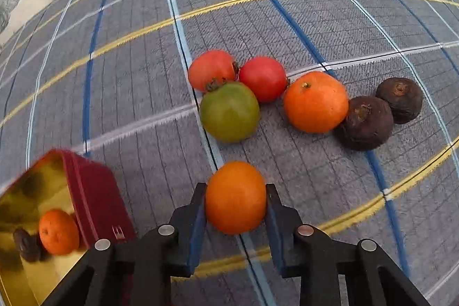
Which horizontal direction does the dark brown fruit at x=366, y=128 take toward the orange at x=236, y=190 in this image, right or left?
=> left
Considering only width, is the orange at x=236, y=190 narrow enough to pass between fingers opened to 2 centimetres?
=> no
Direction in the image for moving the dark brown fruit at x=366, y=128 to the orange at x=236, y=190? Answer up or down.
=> down
